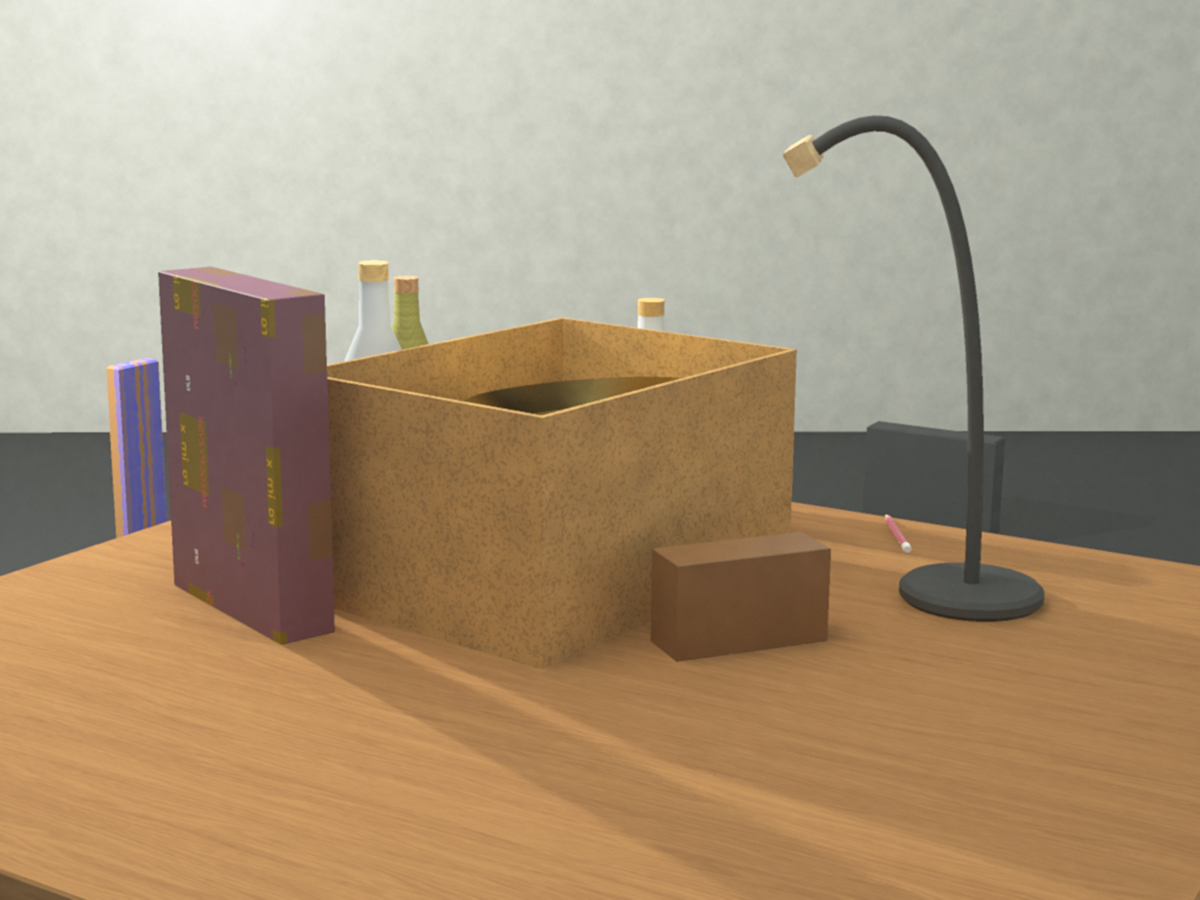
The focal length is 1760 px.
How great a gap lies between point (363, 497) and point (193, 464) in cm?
17.2

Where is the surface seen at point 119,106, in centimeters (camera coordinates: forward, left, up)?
(487.9, 133.1, 95.1)

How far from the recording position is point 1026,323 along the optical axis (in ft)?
16.81

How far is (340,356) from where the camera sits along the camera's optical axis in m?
5.07

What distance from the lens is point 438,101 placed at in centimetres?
490.9

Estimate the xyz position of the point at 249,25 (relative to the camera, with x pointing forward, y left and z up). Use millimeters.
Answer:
(4841, 963, 1166)

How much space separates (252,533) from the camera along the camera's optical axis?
1.56m

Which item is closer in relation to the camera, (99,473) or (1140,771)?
(1140,771)

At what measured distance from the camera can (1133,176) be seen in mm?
5033

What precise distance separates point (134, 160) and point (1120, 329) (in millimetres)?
2862

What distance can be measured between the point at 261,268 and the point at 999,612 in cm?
369.1

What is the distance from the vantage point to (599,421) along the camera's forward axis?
151.2 cm

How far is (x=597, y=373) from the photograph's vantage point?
1.91 m

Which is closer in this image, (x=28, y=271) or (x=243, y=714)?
(x=243, y=714)

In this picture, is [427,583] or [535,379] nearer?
[427,583]

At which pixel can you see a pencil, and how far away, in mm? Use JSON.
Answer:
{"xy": [898, 534], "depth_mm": 1875}

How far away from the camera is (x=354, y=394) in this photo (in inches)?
62.18

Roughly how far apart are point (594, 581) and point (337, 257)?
3.60 metres
